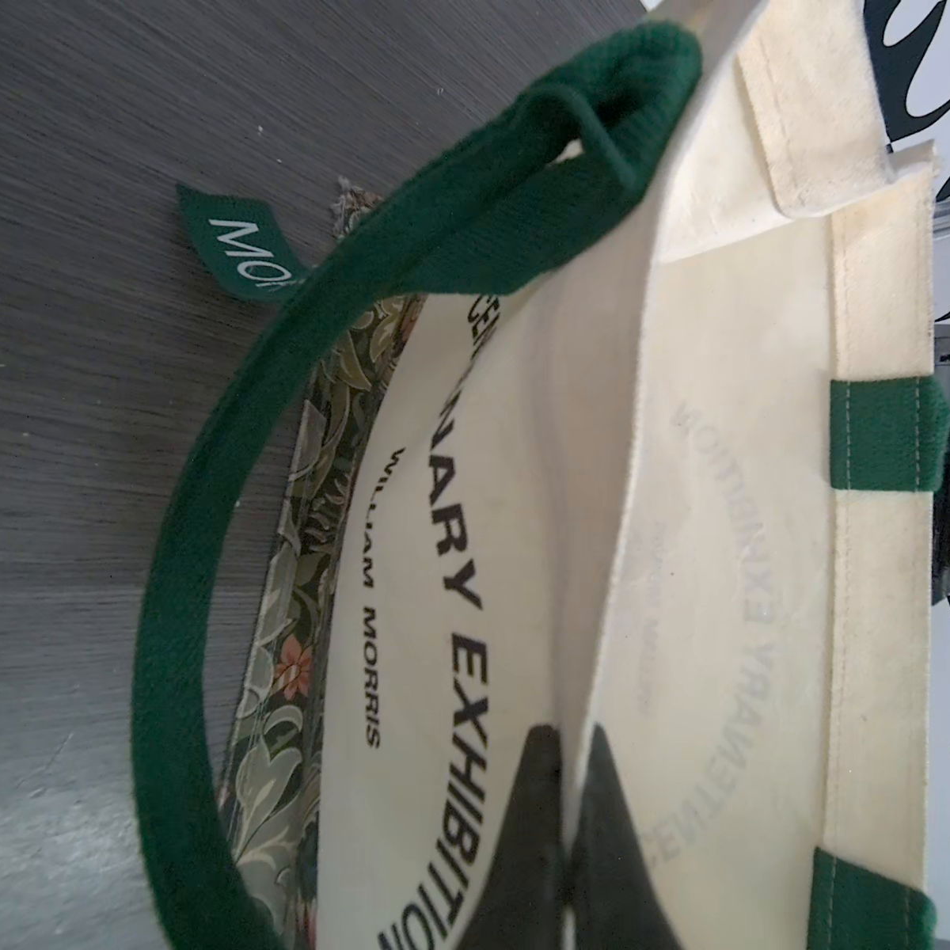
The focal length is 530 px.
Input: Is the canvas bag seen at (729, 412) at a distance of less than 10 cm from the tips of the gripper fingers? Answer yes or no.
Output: No
